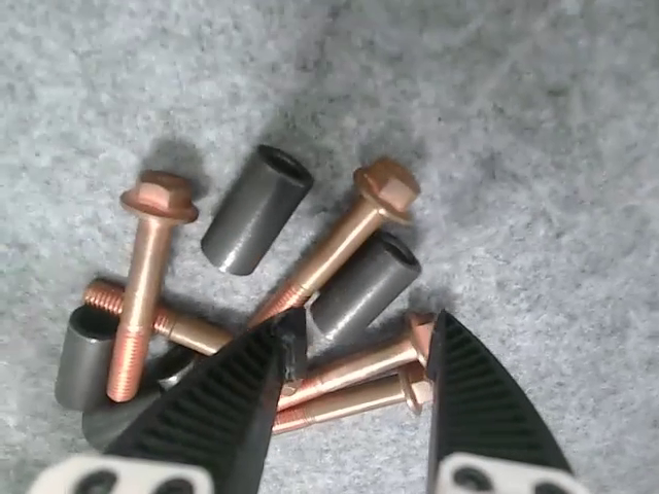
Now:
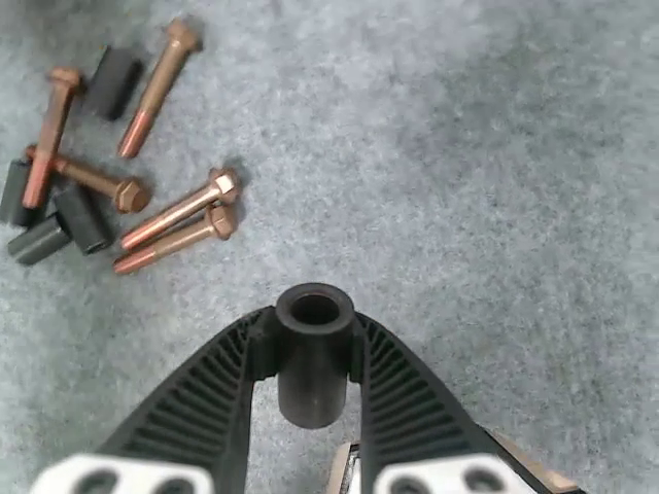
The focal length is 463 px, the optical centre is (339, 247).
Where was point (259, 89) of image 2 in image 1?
[511, 224]
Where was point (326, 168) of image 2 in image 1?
[580, 333]
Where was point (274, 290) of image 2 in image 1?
hidden
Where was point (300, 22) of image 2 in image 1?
[615, 124]
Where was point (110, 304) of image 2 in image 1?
hidden
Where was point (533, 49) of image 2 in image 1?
out of view
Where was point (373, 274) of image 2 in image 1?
[595, 441]
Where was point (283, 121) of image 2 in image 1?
[535, 271]
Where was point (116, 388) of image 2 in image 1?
out of view
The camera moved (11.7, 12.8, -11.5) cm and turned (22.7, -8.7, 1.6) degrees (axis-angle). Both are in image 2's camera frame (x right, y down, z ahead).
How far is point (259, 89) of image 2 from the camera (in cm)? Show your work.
Same point in image 1: (511, 224)
Lens distortion: small
Without the rotation = (511, 224) rotated by (-22.7, 8.7, -1.6) degrees = (613, 413)
Disparity in x = 613 - 259 = 354 px
Pixels from centre = 613 - 339 = 274 px
Depth = (focal length · move right - pixels from centre · move ahead) / disparity = (463 · 11.7 - 274 · (-11.5)) / 354 = (5417.1 - (-3151)) / 354 = 8568.1 / 354 = 24.2 cm
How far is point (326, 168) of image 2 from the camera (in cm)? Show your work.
Same point in image 1: (580, 333)
Lens distortion: small
Without the rotation = (580, 333) rotated by (-22.7, 8.7, -1.6) degrees = (742, 564)
Disparity in x = 742 - 326 = 416 px
Pixels from centre = 742 - 339 = 403 px
Depth = (focal length · move right - pixels from centre · move ahead) / disparity = (463 · 11.7 - 403 · (-11.5)) / 416 = (5417.1 - (-4634.5)) / 416 = 10051.6 / 416 = 24.2 cm
